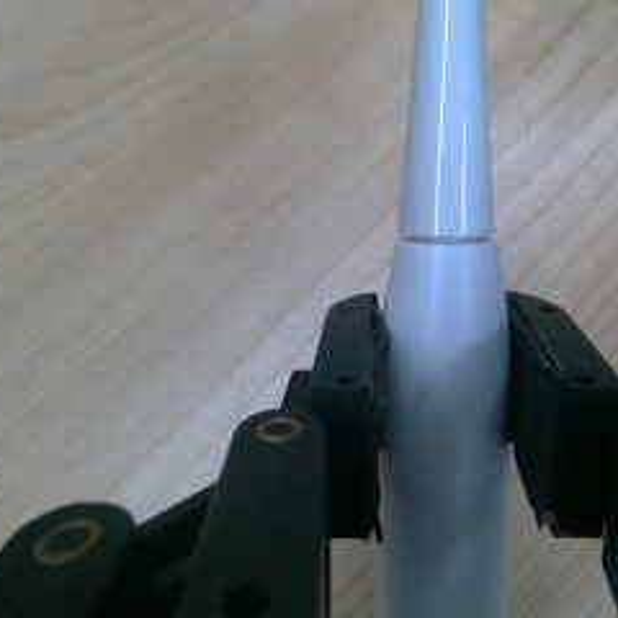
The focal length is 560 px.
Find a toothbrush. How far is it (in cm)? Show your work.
Location: (446, 446)
Opposite edges: (384, 308), (505, 310)
Apparent span = √((505 - 384)² + (310 - 308)²) = 121 px
Actual span ≈ 2.0 cm
Depth = focal length · actual span / apparent span = 560 · 2.0 / 121 = 9.3 cm
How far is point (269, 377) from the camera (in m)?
0.156
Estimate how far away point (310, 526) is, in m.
0.056
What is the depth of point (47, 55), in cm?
17.1
